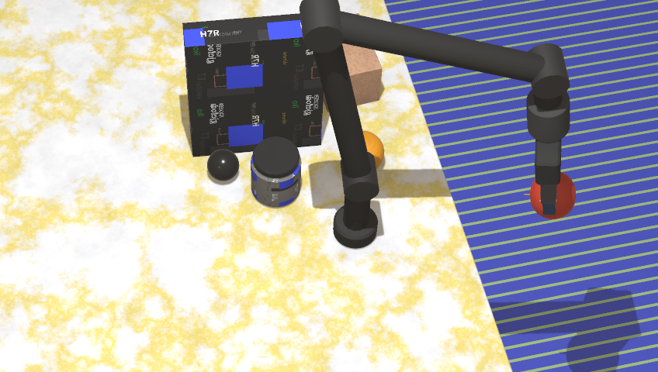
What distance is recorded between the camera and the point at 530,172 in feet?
11.850

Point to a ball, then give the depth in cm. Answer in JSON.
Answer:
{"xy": [223, 164], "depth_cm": 263.2}

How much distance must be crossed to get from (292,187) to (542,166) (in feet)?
1.501

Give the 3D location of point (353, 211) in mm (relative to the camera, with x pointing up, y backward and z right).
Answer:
(-44, -2537, 41)

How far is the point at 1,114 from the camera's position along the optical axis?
9.000 feet

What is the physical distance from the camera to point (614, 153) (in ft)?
11.985

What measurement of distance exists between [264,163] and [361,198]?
195 millimetres

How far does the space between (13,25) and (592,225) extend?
1.443 metres

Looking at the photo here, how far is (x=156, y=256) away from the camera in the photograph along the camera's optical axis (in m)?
2.580

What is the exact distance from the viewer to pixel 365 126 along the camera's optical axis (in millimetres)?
2754

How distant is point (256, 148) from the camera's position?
8.506 feet

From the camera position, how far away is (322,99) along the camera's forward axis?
2616mm

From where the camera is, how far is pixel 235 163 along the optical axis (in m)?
2.643

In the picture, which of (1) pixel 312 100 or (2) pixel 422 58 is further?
(1) pixel 312 100

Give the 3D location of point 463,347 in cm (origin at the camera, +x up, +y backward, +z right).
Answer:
(-26.8, -250.0, 22.3)

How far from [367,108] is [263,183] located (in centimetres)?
29.7

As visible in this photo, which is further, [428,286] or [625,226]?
[625,226]

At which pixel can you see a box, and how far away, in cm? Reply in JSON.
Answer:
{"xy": [251, 84], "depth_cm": 255.3}

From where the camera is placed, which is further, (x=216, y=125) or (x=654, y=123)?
(x=654, y=123)
